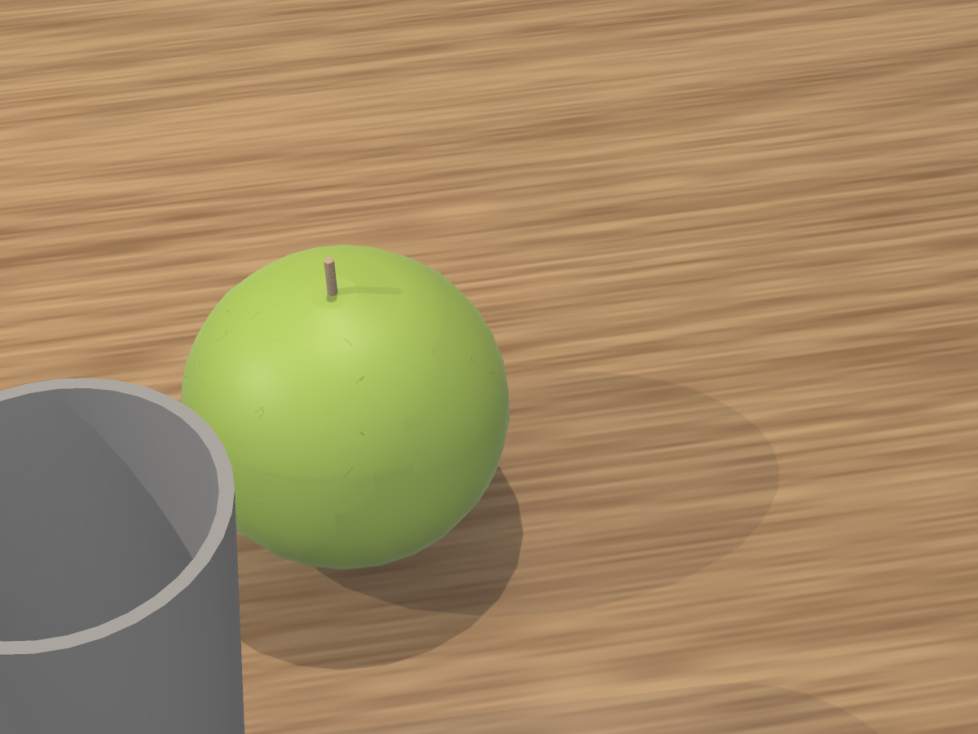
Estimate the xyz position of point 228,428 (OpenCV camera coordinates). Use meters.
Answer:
(-0.062, 0.015, 0.469)

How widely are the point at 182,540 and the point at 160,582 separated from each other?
0.018m

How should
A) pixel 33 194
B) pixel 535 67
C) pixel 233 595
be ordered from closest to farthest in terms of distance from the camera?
pixel 233 595 → pixel 33 194 → pixel 535 67

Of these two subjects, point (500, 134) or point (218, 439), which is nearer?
point (218, 439)

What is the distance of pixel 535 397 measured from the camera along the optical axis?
0.557 metres

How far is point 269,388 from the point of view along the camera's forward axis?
0.464 meters

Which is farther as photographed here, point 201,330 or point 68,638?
point 201,330

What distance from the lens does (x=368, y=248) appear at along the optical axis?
0.497 meters

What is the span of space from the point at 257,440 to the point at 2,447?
3.02 inches

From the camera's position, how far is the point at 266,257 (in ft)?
1.988

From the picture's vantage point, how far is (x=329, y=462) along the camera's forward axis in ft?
1.515

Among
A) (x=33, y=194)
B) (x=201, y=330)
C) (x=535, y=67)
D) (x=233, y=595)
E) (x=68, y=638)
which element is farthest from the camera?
(x=535, y=67)

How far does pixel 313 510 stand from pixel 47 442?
81 mm

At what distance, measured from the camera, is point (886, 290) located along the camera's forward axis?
1.919ft

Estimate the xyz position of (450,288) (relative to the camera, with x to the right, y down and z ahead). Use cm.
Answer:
(-1.0, -2.0, 49.2)

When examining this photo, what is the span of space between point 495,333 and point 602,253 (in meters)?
0.049

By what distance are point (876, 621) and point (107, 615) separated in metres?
0.191

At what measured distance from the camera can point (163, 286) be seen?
23.52 inches

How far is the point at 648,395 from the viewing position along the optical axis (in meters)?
0.556

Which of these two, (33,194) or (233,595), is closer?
(233,595)

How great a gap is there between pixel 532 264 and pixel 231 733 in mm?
228

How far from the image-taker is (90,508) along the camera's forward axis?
41.9 cm

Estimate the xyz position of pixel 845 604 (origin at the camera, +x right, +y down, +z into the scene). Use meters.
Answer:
(0.091, 0.060, 0.498)
